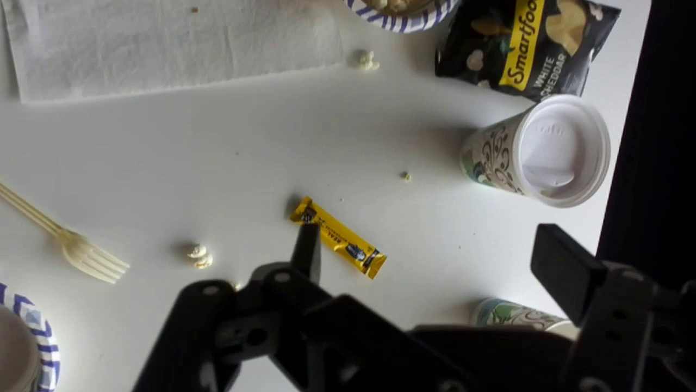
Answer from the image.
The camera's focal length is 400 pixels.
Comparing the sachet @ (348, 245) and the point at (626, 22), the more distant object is the point at (626, 22).
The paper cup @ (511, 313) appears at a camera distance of 40.7 cm.
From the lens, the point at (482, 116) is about 44.5 cm away.
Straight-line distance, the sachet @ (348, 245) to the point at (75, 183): 25.6 cm.
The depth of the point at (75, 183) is 35.8 cm.
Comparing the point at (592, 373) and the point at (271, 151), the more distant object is the point at (271, 151).
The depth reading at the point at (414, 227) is 43.4 cm.
